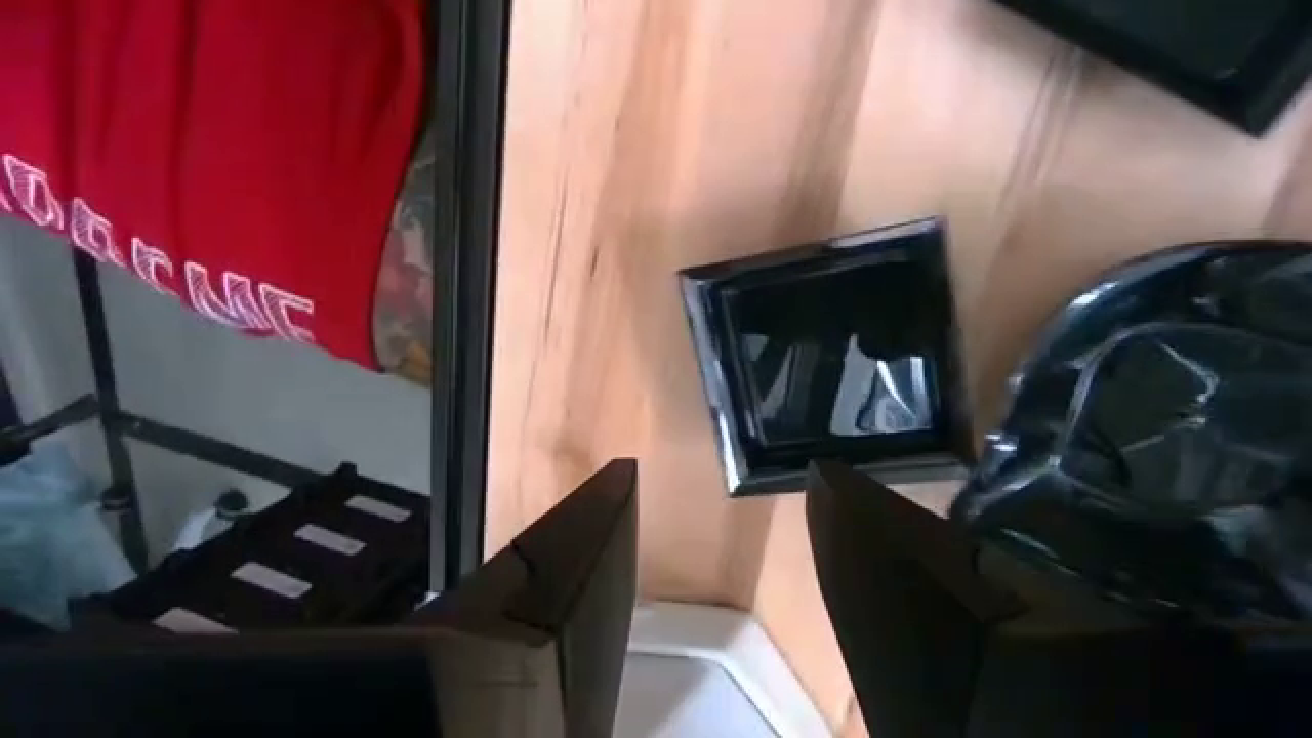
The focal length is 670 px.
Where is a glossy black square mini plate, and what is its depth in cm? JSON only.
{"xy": [823, 318], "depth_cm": 16.9}
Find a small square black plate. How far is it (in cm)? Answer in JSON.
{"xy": [1222, 50], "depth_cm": 12.8}
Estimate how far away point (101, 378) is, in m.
1.387
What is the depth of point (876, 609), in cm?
7.8
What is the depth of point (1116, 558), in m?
0.149
